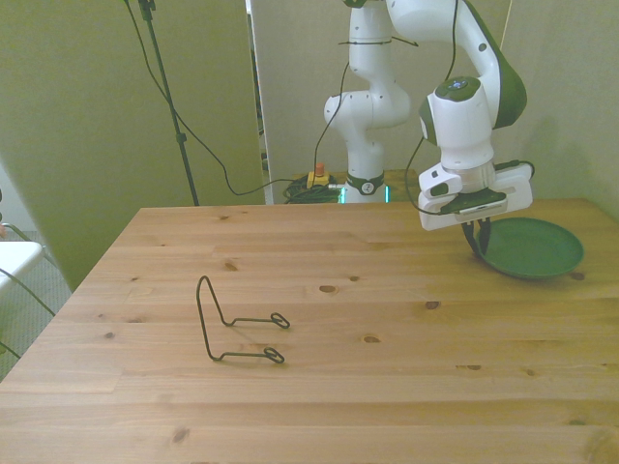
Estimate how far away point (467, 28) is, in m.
0.684
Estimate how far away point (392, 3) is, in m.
0.728
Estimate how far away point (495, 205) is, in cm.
67.9
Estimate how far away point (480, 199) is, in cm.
67.8
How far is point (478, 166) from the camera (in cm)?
61.4
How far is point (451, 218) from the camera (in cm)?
70.3
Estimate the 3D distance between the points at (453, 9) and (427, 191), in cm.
33.8
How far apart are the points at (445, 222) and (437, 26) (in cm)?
36.7
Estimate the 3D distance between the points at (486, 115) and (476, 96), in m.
0.038
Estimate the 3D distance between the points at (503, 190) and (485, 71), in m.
0.218
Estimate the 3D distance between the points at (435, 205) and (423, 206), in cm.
2.6
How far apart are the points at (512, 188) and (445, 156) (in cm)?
13.9
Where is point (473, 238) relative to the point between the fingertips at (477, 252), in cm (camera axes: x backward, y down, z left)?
3.2, -3.0, 2.2
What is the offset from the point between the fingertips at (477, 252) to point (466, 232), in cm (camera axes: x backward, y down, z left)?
3.8, -4.1, 3.7
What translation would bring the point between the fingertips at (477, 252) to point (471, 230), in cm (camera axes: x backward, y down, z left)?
4.1, -4.5, 2.9
